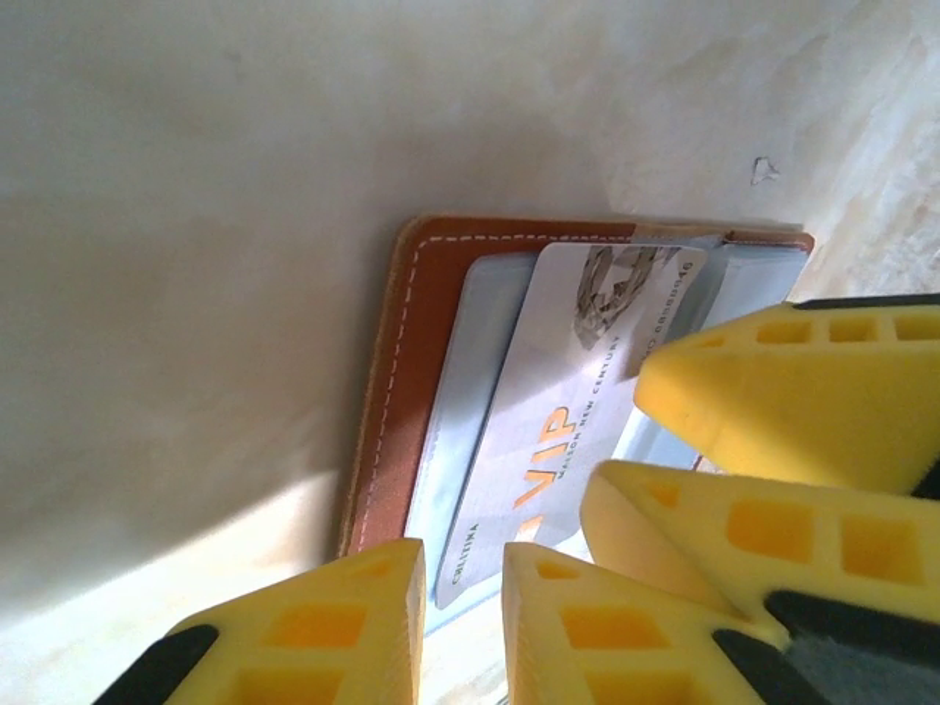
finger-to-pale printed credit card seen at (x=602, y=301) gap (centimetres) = 5.8
